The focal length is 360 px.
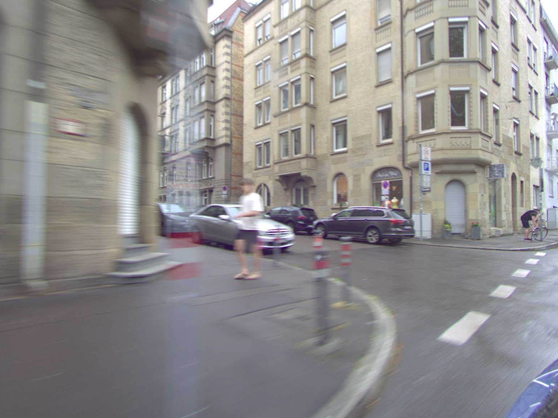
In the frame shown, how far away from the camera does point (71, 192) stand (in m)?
5.14

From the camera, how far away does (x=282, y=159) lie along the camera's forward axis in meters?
24.7

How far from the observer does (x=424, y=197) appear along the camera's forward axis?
59.2 ft

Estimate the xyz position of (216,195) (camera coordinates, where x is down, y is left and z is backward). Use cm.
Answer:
(-128, 593, -3317)

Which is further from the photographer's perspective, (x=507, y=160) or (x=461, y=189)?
(x=507, y=160)

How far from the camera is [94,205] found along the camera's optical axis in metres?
5.36

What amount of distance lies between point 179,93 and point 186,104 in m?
0.09

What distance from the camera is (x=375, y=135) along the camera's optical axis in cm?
2021

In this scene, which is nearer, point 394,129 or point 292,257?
point 292,257

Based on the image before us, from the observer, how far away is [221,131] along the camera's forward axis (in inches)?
1288

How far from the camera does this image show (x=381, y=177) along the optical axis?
20.2 m

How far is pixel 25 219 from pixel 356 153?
18.6 m

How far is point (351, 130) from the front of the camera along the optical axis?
2145 cm

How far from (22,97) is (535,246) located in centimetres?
1639

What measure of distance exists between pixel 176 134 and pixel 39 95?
1477 inches

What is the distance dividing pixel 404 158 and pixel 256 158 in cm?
1303

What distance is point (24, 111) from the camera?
4.76 m

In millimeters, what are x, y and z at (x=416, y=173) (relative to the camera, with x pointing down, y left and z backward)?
(-1726, -6913, -18411)

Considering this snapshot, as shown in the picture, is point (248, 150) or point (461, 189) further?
point (248, 150)

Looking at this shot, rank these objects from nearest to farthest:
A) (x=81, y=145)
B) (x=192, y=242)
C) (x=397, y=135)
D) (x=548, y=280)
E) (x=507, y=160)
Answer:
1. (x=81, y=145)
2. (x=548, y=280)
3. (x=192, y=242)
4. (x=397, y=135)
5. (x=507, y=160)

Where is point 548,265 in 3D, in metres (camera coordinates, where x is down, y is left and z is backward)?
(1.44, -7.13, -9.92)

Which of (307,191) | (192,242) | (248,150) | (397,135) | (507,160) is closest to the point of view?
(192,242)

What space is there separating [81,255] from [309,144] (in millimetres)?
19093
